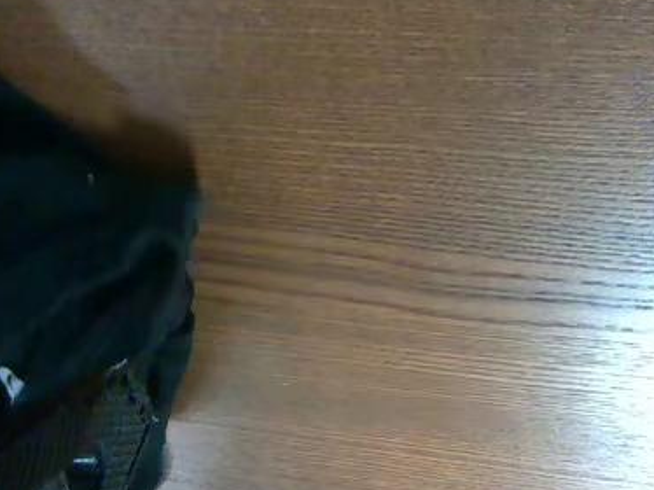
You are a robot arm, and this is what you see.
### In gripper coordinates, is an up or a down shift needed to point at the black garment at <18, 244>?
down

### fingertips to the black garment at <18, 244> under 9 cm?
no

